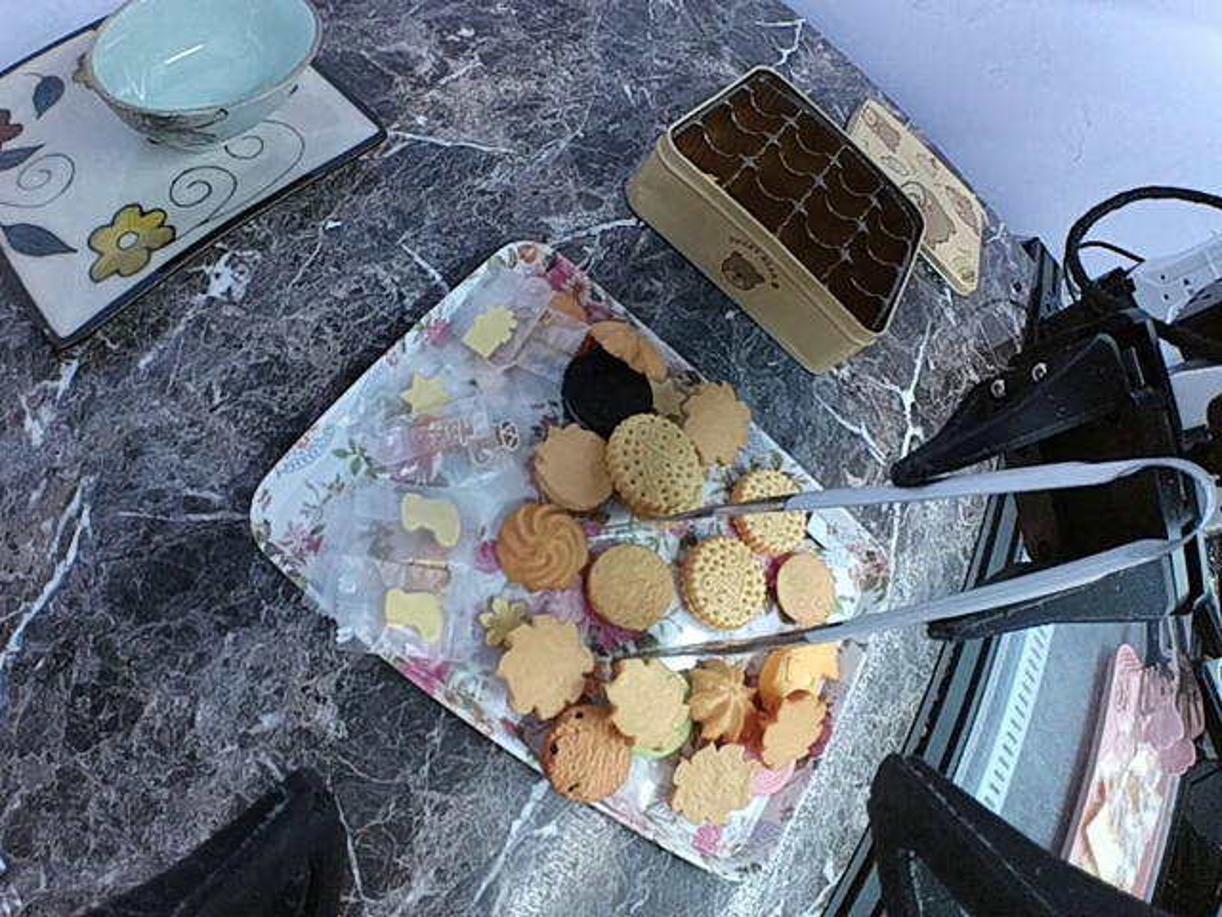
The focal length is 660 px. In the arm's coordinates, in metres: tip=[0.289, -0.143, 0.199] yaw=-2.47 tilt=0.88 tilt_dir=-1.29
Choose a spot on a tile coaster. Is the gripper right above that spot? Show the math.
Tile coaster: at (107, 211)
Where the gripper would land: (424, 742)
Error right in the image ≈ -0.191 m
Error up in the image ≈ 0.227 m
Image right, in the arm's axes = (cos(yaw), sin(yaw)) = (cos(-2.47), sin(-2.47)) = (-0.783, -0.622)
Image up, in the arm's axes = (-sin(yaw), cos(yaw)) = (0.622, -0.783)
Move = error right × image right + error up × image up = -0.191 × (-0.783, -0.622) + 0.227 × (0.622, -0.783) = (0.291, -0.059) m
New position = tip + move = (0.289, -0.143) + (0.291, -0.059) = (0.580, -0.202) m
Length of the move = √(0.291² + (-0.059)²) = 0.297 m
Lined up (within 0.02 m)? 0.297 ≥ 0.02, so no
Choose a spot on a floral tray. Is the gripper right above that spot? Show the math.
Floral tray: at (340, 459)
Where the gripper would land: (424, 742)
Error right in the image ≈ -0.045 m
Error up in the image ≈ 0.116 m
Image right, in the arm's axes = (cos(yaw), sin(yaw)) = (cos(-2.47), sin(-2.47)) = (-0.783, -0.622)
Image up, in the arm's axes = (-sin(yaw), cos(yaw)) = (0.622, -0.783)
Move = error right × image right + error up × image up = -0.045 × (-0.783, -0.622) + 0.116 × (0.622, -0.783) = (0.107, -0.063) m
New position = tip + move = (0.289, -0.143) + (0.107, -0.063) = (0.396, -0.206) m
Length of the move = √(0.107² + (-0.063)²) = 0.124 m
Lined up (within 0.02 m)? 0.124 ≥ 0.02, so no
